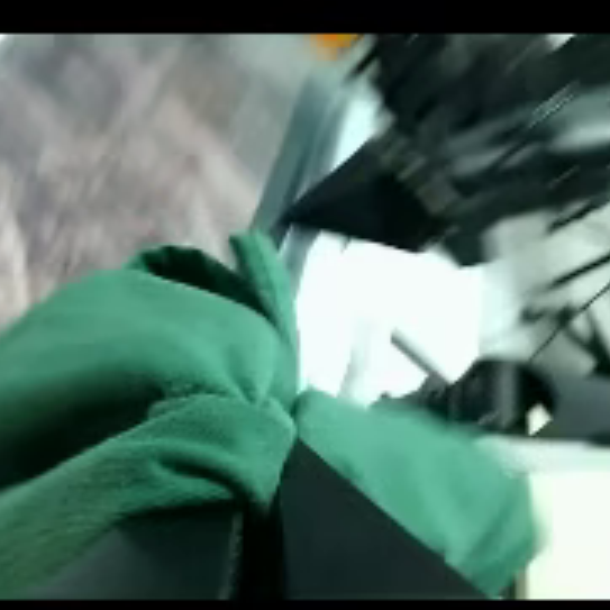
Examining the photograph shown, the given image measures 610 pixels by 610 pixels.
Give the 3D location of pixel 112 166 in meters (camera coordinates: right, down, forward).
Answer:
(-0.165, -0.119, 0.694)

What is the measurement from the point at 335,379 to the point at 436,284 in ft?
0.958

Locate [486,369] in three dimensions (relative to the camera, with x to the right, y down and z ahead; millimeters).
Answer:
(156, 55, 703)

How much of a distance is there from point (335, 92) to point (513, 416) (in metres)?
0.510

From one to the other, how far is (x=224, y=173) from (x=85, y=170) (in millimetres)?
173

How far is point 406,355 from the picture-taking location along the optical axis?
89.6cm

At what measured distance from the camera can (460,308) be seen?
1046 millimetres

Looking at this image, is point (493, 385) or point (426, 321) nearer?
point (493, 385)

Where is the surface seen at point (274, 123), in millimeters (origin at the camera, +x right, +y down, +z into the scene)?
(-34, -204, 915)

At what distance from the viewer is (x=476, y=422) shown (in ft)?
2.205

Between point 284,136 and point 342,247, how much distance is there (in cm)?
14.1

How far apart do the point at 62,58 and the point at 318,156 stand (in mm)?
327

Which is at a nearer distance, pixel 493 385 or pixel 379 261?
pixel 493 385

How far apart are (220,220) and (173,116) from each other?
4.53 inches

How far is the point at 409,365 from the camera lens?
0.884 meters

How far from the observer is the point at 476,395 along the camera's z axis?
689mm

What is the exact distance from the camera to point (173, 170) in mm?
752

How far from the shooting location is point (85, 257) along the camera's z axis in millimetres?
625

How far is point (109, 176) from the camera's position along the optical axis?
68.4 cm

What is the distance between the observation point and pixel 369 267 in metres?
0.932
